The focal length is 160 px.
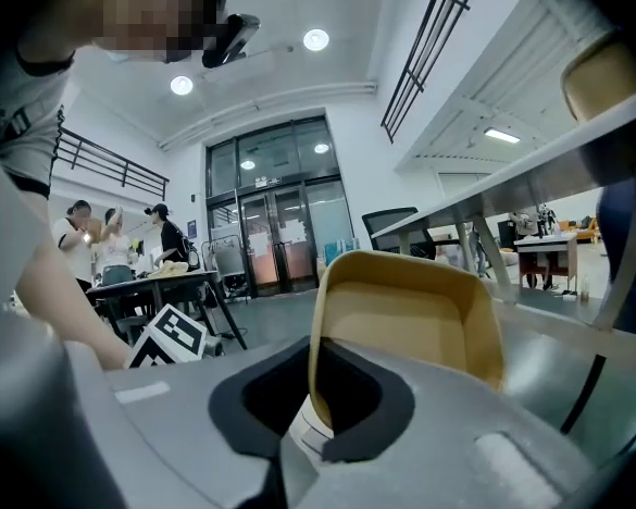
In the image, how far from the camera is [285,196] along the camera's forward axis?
366.7 centimetres

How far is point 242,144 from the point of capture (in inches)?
148.99

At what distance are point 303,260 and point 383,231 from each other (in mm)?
3164

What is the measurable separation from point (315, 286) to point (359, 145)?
3332 millimetres

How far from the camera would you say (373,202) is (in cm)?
323.6

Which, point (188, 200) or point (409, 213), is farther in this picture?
point (188, 200)

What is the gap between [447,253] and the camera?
2.810 metres

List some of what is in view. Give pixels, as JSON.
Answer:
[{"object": "container", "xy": [414, 323]}]

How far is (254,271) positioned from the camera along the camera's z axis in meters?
3.713

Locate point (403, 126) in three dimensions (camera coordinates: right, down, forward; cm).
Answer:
(152.8, -228.0, 232.6)

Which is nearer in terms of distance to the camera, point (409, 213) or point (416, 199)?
point (409, 213)

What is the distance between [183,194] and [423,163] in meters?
5.988

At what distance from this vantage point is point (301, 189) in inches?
142.85

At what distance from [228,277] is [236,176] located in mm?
2553

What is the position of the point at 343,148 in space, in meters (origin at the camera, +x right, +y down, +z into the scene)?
(0.556, -2.350, 3.285)

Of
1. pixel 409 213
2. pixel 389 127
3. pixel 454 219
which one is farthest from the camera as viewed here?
pixel 389 127

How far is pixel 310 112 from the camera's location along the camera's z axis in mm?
3437

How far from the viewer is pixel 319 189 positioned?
11.997 ft
